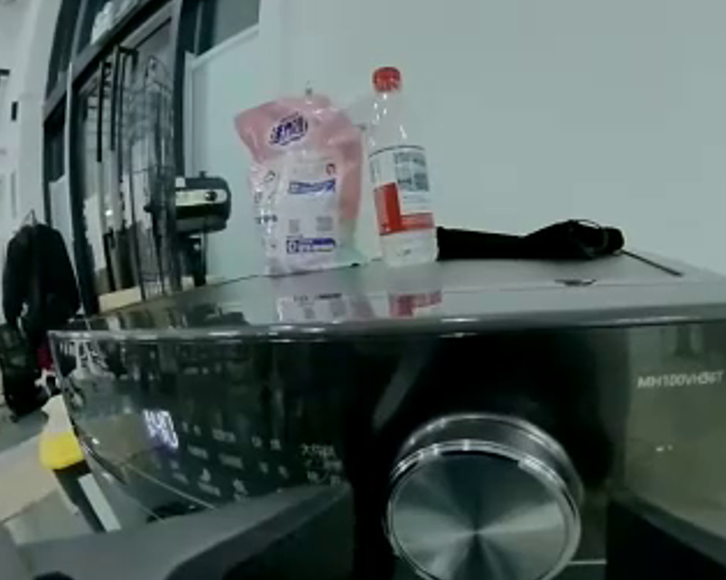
Between the surface at [195, 100] and the bottle at [398, 174], the more distant from the lens is the surface at [195, 100].
Between the surface at [431, 93] and the pink detergent pouch at [297, 190], the more distant from the lens is the surface at [431, 93].
Between the surface at [549, 477] and the surface at [273, 484], the more distant from the lens is the surface at [273, 484].
Between the surface at [223, 137] and the surface at [183, 373], the more distant from the lens is the surface at [223, 137].
